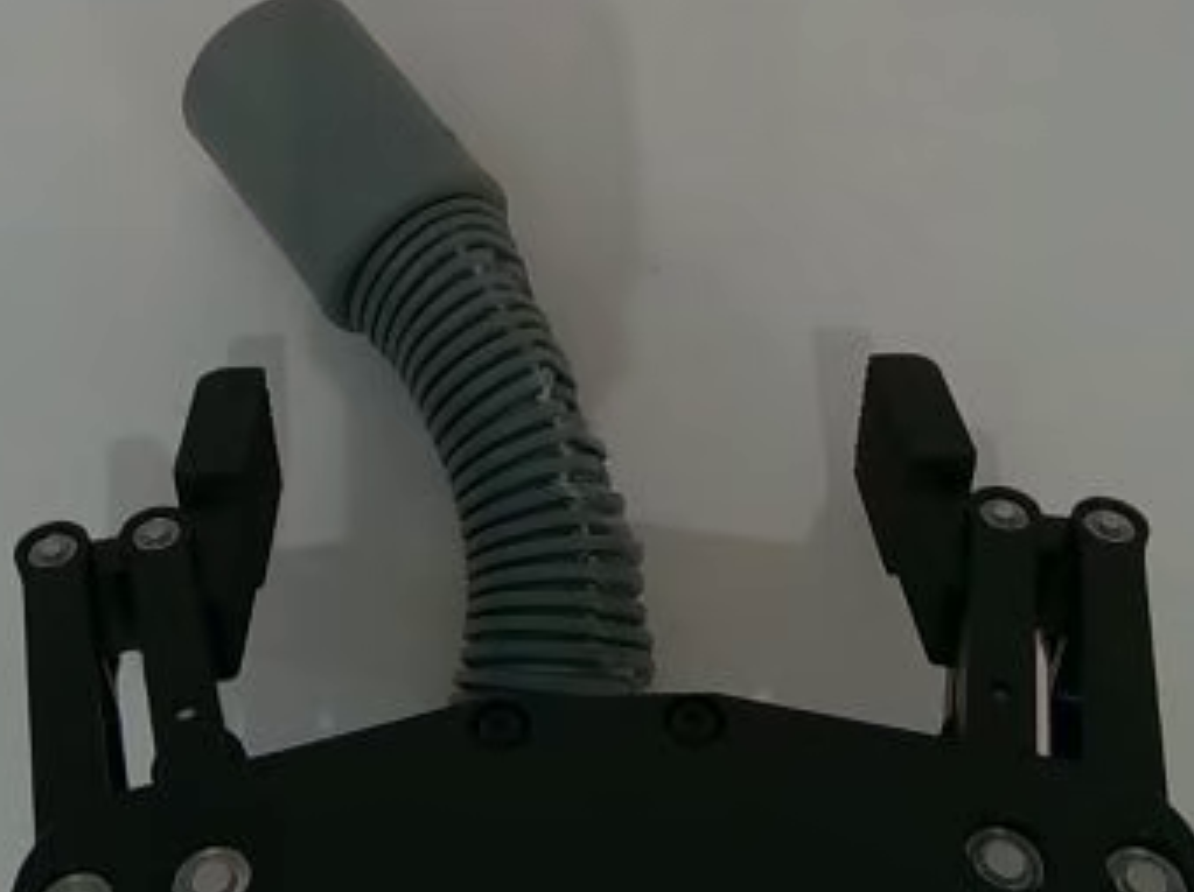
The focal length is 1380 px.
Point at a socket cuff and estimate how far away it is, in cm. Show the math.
Position in the image: (316, 152)
Endpoints: (251, 212), (408, 82)
Apparent span = sqrt((408 - 251)^2 + (212 - 82)^2) = 204 px
Physical span ≈ 2.6 cm
Depth = focal length * physical span / apparent span = 1380 * 2.6 / 204 = 17.6 cm
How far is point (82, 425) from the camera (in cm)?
18.5
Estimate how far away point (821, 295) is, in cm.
18.5
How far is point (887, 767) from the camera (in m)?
0.11
